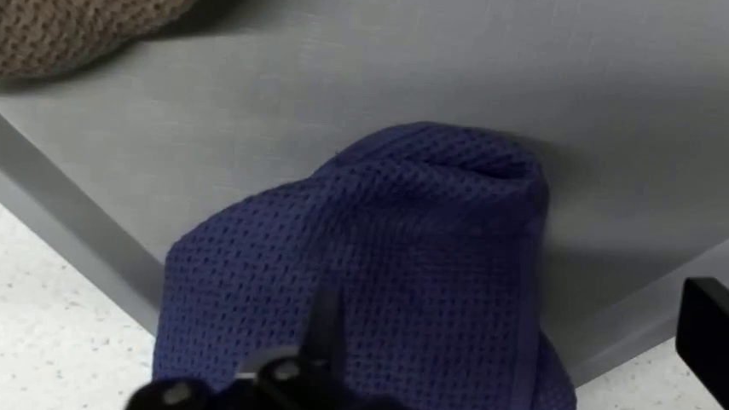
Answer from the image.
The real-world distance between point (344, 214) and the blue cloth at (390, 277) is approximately 3 centimetres.
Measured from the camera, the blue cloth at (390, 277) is 23 centimetres away.
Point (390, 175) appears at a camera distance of 23 centimetres.
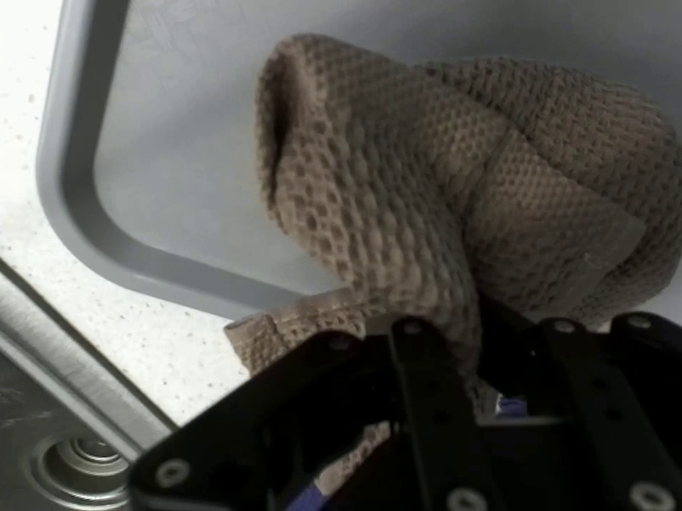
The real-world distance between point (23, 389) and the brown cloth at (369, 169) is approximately 48 centimetres.
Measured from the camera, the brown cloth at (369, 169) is 13 centimetres away.
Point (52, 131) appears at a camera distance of 22 centimetres.
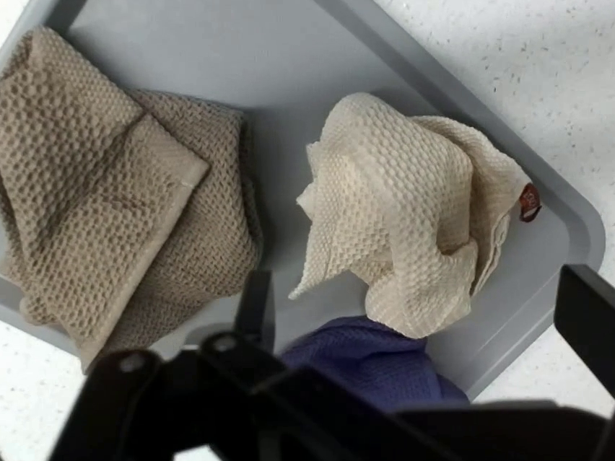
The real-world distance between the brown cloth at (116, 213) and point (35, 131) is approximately 6 centimetres.
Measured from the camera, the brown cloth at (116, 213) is 29 centimetres away.
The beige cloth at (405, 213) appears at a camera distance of 28 centimetres.
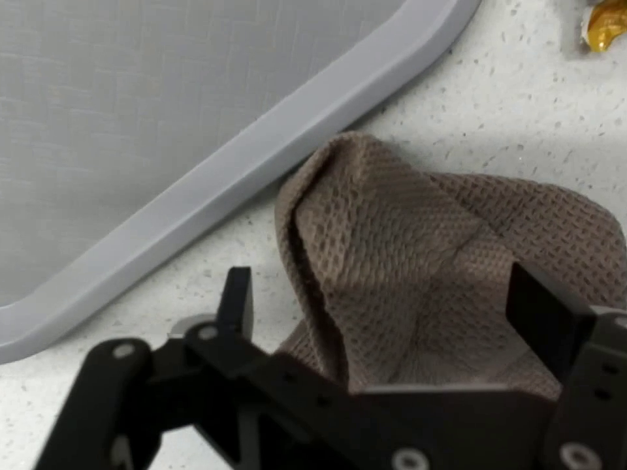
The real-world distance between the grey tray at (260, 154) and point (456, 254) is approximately 9 centimetres.
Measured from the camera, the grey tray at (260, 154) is 19 centimetres away.
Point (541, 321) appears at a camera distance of 14 centimetres.
